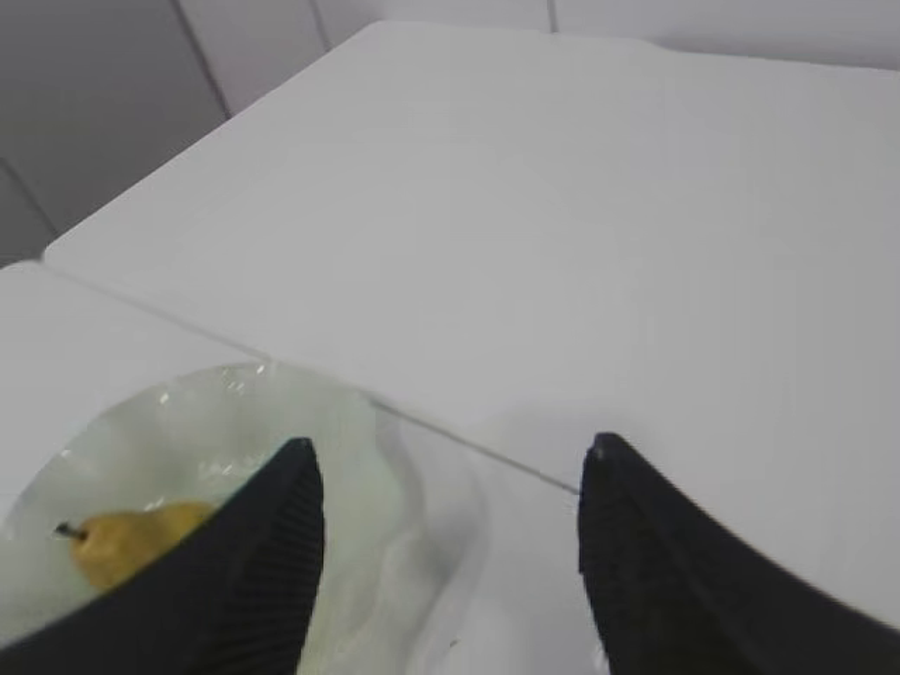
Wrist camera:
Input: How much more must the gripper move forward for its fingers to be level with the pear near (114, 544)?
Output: 16.2cm
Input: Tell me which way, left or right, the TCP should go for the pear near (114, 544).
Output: left
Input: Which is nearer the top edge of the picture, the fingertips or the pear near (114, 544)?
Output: the fingertips
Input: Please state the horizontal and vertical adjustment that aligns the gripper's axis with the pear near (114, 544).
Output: left by 15.7cm; down by 16.7cm
